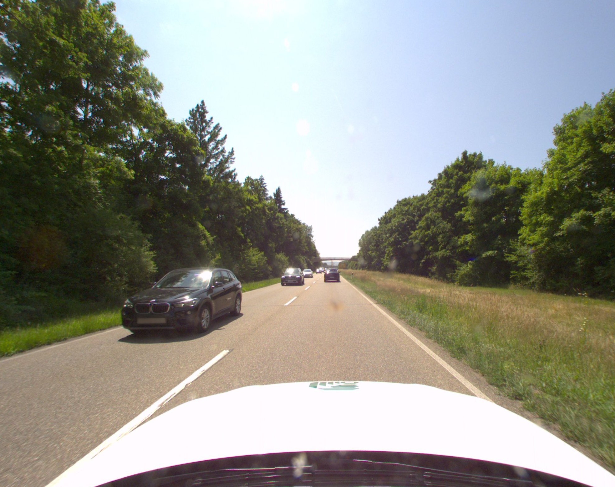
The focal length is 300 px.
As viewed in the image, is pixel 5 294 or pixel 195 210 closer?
pixel 5 294

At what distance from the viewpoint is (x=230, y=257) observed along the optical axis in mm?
31999

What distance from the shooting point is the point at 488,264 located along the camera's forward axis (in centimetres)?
3157

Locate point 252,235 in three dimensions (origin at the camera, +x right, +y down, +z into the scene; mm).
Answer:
(-8109, -1103, 46727)

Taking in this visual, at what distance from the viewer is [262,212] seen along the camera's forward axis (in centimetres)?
5231

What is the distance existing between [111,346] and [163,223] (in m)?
17.8

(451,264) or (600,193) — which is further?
(451,264)

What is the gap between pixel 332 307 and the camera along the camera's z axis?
11.6 meters

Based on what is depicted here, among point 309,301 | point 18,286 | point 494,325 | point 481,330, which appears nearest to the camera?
point 494,325

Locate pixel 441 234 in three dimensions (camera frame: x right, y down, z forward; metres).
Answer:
(16.40, -1.01, 35.98)

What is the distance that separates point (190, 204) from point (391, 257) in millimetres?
40785

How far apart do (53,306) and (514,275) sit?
30.9 m

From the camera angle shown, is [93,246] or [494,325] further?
[93,246]

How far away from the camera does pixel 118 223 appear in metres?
15.1

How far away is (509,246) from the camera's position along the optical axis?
89.2 feet

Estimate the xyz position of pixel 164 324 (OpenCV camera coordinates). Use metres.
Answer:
(-3.89, 2.20, 8.50)

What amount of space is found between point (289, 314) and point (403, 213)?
158 ft

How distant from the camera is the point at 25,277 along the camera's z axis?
1183cm

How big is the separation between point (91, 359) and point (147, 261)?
445 inches

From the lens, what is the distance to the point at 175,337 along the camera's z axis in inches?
279

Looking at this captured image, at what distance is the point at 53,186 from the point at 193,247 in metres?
13.6

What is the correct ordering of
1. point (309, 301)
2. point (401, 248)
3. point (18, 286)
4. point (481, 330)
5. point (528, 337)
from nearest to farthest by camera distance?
point (528, 337) → point (481, 330) → point (18, 286) → point (309, 301) → point (401, 248)

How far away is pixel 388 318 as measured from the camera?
28.5 ft
